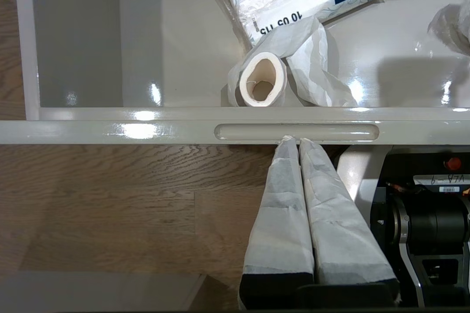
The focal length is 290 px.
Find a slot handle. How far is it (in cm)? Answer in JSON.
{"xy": [254, 132], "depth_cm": 22.2}
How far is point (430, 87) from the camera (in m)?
0.417
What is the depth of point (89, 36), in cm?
35.5
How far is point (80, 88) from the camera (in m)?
0.341
